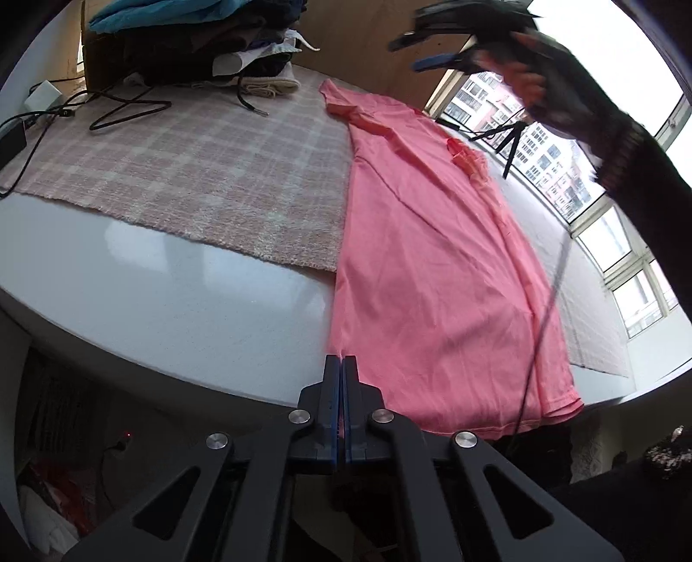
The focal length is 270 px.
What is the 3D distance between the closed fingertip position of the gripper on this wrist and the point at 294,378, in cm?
2.7

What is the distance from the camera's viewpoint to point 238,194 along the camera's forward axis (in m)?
0.176

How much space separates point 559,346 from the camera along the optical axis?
0.860 ft

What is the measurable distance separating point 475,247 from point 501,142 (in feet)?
2.351

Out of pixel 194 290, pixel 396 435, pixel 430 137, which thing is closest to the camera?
pixel 396 435

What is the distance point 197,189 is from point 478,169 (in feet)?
1.639

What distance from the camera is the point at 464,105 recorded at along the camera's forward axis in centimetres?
61.1

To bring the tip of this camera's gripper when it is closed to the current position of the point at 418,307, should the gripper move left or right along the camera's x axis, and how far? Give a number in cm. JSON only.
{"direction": "right", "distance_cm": 5.3}

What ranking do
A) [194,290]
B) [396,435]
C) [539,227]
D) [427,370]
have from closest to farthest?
[396,435] < [194,290] < [427,370] < [539,227]

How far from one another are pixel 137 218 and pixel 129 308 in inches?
2.59

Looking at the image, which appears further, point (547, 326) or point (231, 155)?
point (547, 326)

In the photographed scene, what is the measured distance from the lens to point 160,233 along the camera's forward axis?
0.444ft

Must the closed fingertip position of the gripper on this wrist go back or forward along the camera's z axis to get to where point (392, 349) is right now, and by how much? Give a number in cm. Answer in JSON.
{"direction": "forward", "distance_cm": 2.7}

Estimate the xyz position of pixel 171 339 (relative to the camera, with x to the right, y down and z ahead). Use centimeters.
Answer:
(-8.8, 2.4, 11.3)

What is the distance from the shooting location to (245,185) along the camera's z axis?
0.183 meters

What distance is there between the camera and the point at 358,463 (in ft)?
0.201

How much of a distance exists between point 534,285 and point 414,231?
0.207 metres

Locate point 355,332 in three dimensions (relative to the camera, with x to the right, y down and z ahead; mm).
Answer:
(7, 23, 153)

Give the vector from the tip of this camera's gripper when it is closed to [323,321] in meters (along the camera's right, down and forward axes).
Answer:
(-0.011, -0.017, 0.026)

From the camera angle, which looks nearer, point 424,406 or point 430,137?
point 424,406

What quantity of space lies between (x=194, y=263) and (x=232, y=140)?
0.143 meters

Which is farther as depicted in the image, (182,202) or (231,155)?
(231,155)

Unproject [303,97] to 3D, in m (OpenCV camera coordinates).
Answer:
(-0.059, -0.293, 0.316)

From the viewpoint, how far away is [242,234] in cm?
16.2

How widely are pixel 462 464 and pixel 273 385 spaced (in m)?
0.099

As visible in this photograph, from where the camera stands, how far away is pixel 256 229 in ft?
0.551

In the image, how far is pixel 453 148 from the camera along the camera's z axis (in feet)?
1.454
